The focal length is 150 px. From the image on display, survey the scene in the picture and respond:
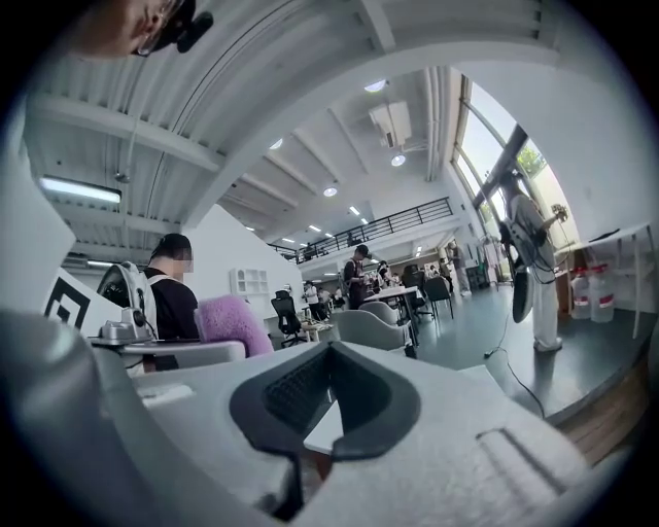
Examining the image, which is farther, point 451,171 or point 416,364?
point 451,171

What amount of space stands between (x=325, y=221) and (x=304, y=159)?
107.94 inches

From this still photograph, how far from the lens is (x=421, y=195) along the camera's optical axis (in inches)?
211.50

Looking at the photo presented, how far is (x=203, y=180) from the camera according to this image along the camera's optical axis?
1585 mm

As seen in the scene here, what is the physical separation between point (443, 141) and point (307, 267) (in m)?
7.063

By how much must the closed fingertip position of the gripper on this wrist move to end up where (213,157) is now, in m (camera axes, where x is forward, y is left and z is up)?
(1.171, 1.308, 1.240)

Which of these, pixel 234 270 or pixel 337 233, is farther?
pixel 337 233

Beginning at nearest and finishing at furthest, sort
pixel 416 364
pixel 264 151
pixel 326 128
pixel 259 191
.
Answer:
1. pixel 416 364
2. pixel 264 151
3. pixel 326 128
4. pixel 259 191

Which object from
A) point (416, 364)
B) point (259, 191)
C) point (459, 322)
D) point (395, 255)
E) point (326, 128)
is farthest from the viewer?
point (395, 255)

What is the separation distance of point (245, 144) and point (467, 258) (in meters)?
6.351

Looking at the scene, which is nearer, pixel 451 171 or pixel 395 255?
pixel 451 171

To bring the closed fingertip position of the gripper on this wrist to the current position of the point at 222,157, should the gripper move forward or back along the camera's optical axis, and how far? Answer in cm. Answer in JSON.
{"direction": "forward", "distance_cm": 127.1}

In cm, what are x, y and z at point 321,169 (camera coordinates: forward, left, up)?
(535.0, 38.8, 361.4)

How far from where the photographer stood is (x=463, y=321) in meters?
2.058

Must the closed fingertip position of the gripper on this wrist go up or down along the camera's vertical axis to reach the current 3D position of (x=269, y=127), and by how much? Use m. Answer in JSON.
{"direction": "up", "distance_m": 1.268}

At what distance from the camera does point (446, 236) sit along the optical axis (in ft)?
17.287

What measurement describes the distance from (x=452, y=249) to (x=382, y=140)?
4167 mm

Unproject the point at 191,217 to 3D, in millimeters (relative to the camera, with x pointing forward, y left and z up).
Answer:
(1909, 2232, 744)

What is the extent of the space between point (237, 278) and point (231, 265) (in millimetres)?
352

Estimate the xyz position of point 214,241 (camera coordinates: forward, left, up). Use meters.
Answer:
(2.936, 2.583, 0.512)

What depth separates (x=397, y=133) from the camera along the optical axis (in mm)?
3786

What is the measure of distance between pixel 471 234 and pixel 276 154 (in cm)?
686.8

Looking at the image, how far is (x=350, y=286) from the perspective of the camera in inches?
89.70

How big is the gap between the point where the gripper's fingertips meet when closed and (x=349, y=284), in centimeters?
221.4

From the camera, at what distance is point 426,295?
2850 millimetres

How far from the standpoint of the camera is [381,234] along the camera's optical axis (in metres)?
6.163

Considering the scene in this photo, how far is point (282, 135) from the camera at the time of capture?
3.848 feet
